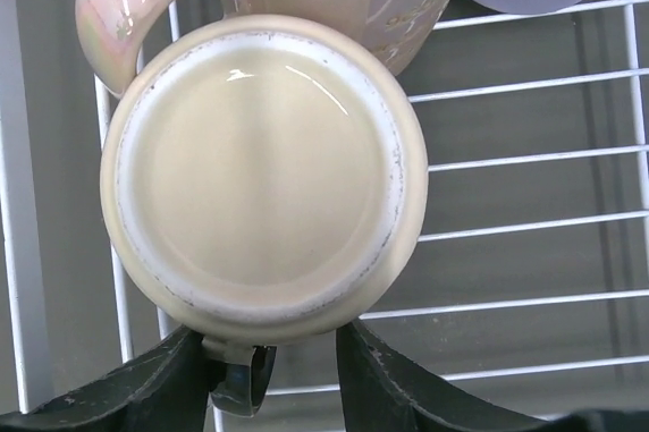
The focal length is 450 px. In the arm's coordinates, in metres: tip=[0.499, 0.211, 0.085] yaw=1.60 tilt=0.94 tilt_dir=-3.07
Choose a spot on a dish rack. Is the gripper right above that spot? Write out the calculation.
Dish rack: at (448, 313)
Spot straight below the gripper: (274, 321)
Gap right in the image: about 0.076 m
Gap up in the image: about 0.000 m
Image right, in the arm's axes = (cos(yaw), sin(yaw)) = (cos(1.60), sin(1.60)) = (-0.029, 1.000)
Image up, in the arm's axes = (-sin(yaw), cos(yaw)) = (-1.000, -0.029)
Move = gap right * image right + gap up * image up = 0.076 * (-0.029, 1.000) + 0.000 * (-1.000, -0.029) = (-0.002, 0.076) m
Target = tip + move = (0.499, 0.211) + (-0.002, 0.076) = (0.497, 0.287) m
Distance to move = sqrt((-0.002)^2 + 0.076^2) = 0.076 m
Lined up (within 0.02 m)? 0.076 >= 0.02, so no
